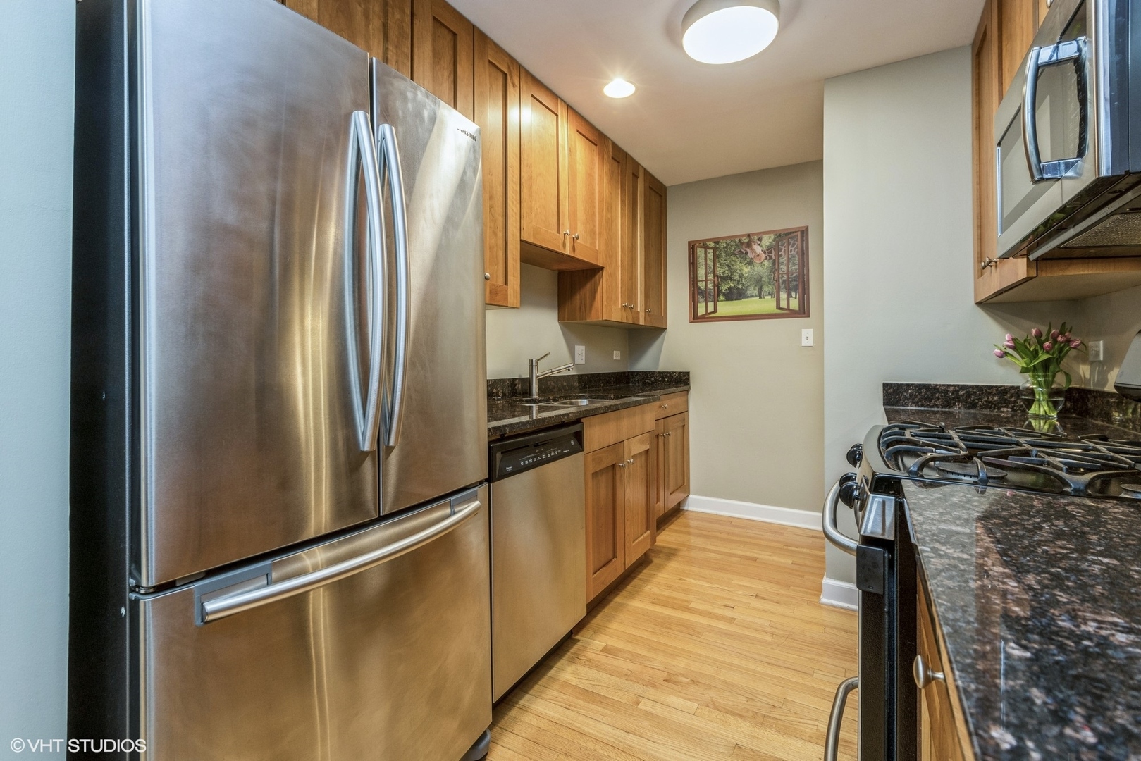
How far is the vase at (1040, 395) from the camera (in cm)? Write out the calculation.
Endpoints: (1043, 371), (1043, 419)
Real size ≈ 17.3 cm
Apparent size = 419 − 371 = 48 px
Focal length ≈ 510 px
Distance = focal length × real size / apparent size = 510 × 17.3 / 48 = 183.8 cm
